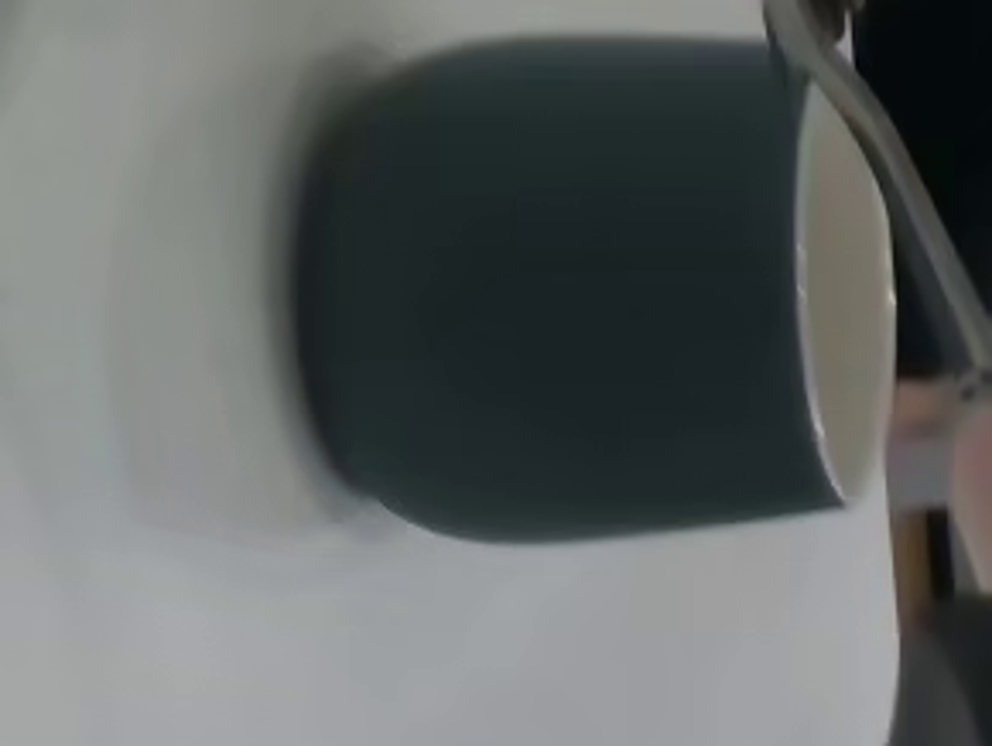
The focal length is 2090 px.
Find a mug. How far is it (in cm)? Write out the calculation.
Position in the image: (590, 265)
Endpoints: (591, 39), (591, 535)
Size in the image = 535 - 39 = 496 px
Actual size: about 8.4 cm
Depth = focal length * actual size / size in the image = 2090 * 8.4 / 496 = 35.4 cm
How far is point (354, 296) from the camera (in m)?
0.348
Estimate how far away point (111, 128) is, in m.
0.311
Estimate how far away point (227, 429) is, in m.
0.339
